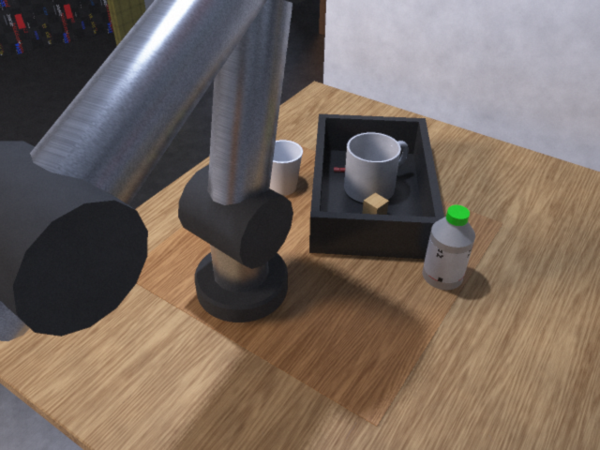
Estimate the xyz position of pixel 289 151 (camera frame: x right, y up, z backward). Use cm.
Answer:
(-1.9, 13.0, -99.4)

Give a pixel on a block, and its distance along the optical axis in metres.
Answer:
(375, 204), 0.926 metres

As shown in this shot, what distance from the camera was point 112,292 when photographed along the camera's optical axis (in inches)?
15.92

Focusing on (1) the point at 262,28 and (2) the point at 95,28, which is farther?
(2) the point at 95,28

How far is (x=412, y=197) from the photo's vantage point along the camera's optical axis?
98.9 centimetres

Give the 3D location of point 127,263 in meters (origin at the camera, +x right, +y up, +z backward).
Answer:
(-0.124, -0.028, -0.405)

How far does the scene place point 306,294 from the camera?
2.692ft

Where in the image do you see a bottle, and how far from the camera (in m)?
[449, 249], 0.778 m

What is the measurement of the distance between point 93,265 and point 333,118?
737 mm

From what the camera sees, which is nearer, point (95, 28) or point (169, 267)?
point (169, 267)

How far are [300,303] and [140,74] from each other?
46.1 cm

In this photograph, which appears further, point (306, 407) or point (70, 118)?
point (306, 407)

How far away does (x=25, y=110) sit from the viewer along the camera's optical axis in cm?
257.5

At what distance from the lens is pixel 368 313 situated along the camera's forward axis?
795 mm

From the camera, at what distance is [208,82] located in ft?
1.574

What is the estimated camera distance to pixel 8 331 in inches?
15.54

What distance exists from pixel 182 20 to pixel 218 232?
0.962ft

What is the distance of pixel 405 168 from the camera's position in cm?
105.4

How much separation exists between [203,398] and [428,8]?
87.2 centimetres
